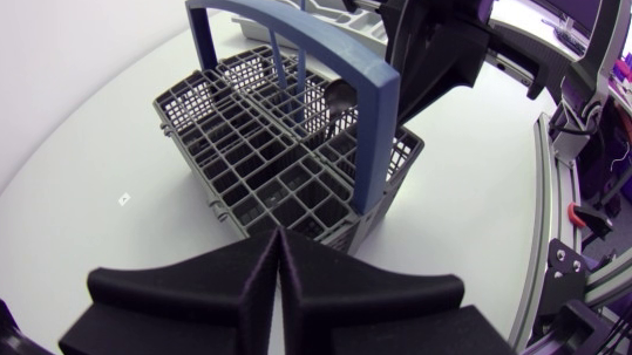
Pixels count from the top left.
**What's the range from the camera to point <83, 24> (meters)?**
Estimated at 0.345 meters.

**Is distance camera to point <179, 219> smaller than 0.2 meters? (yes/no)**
no

